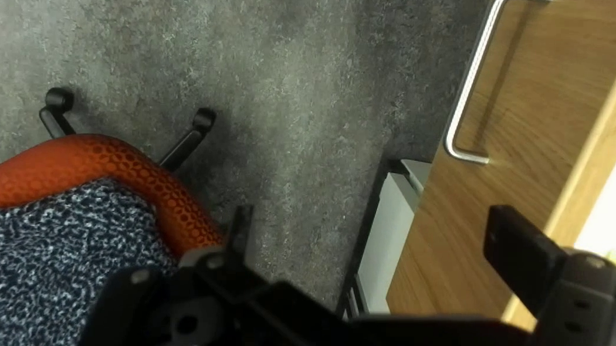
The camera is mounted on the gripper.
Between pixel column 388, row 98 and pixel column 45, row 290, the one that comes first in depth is pixel column 45, row 290.
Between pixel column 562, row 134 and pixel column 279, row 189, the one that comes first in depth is pixel column 562, row 134.
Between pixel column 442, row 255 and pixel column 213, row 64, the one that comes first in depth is pixel column 442, row 255.
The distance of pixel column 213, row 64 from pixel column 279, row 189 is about 352 mm.
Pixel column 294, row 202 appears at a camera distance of 1122 mm.
